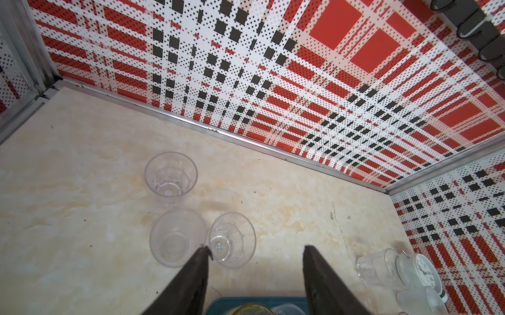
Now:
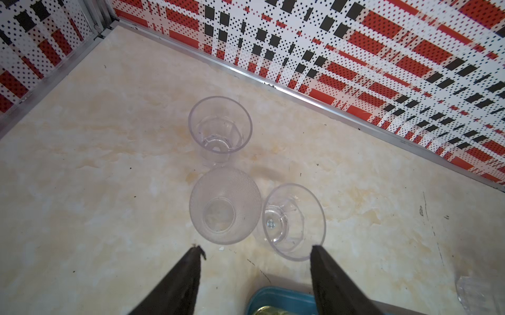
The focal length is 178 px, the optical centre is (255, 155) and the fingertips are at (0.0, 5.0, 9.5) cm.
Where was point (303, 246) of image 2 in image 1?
[242, 258]
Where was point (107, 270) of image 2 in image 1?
out of view
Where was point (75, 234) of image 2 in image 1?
[27, 294]
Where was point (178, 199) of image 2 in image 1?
[134, 241]
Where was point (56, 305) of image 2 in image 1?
out of view
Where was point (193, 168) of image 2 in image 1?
[147, 211]
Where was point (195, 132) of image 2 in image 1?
[149, 181]
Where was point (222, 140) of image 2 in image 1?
[173, 182]
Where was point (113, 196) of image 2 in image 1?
[67, 250]
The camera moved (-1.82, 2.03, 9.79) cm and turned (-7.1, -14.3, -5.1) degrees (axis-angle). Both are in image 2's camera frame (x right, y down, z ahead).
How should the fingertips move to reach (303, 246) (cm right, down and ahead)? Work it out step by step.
In image 1: (242, 258)
Lens distortion: small
Corrected for the turn = (242, 258) rotated by (7.1, 14.3, 5.1) degrees = (278, 231)
Disparity in x = 278 − 303 = -25 px
Pixels from centre = 278 − 255 = 23 px
Depth = (focal length × move right − pixels from centre × move ahead) ÷ disparity = (178 × (-1.82) − 23 × 9.79) ÷ (-25) = (-323.96 − 225.17) ÷ (-25) = -549.13 ÷ (-25) = 22.0 cm
Right of the camera ≈ 5.9 cm
Down from the camera ≈ 10.6 cm
From the fingertips = (right, down, depth) − fingertips = (5.9, 10.6, 22.0) − (0.0, 5.0, 9.5) = (5.9, 5.6, 12.5) cm
Between the fingers? no
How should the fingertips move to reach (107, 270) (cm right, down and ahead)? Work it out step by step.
In image 1: out of view, so can't triangulate
Estimated depth ≈ 21.7 cm
Right of the camera ≈ -18.1 cm
Down from the camera ≈ 13.2 cm
From the fingertips = (right, down, depth) − fingertips = (-18.1, 13.2, 21.7) − (0.0, 5.0, 9.5) = (-18.1, 8.2, 12.2) cm
Between the fingers? no
